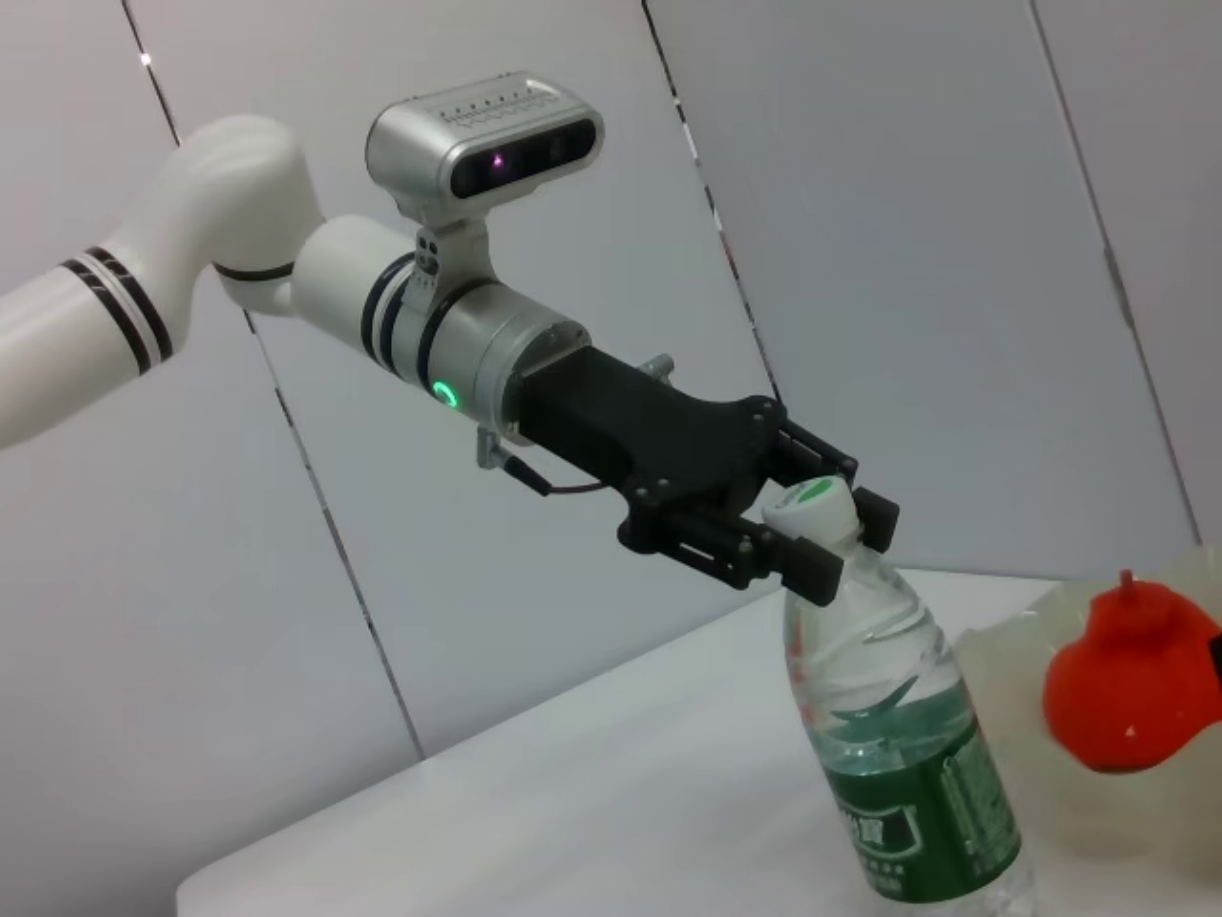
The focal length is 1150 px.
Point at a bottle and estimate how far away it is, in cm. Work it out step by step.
Position in the image: (898, 726)
Edge pixels: (808, 738), (965, 680)
Span in pixels = sqrt((965 - 808)^2 + (738 - 680)^2) = 167 px
Actual span: about 6.3 cm
Distance = focal length * actual span / span in pixels = 1150 * 6.3 / 167 = 43.4 cm
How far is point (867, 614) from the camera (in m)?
0.42
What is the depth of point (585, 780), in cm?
75.0
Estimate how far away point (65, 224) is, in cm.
85.9
